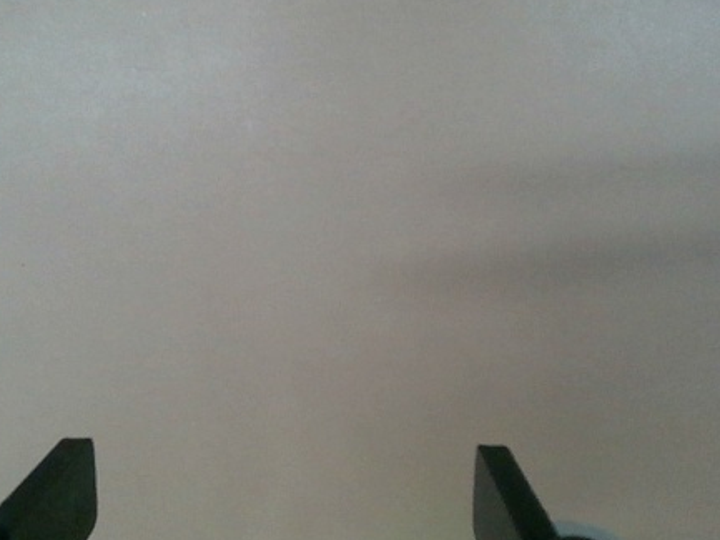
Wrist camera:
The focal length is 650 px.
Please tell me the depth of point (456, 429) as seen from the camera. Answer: Approximately 67.9 centimetres
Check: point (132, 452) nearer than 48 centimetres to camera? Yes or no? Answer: No
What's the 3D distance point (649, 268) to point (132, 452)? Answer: Approximately 55.8 centimetres
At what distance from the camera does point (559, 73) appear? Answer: Approximately 59.4 centimetres
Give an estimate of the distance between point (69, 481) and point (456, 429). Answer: Approximately 58.0 centimetres
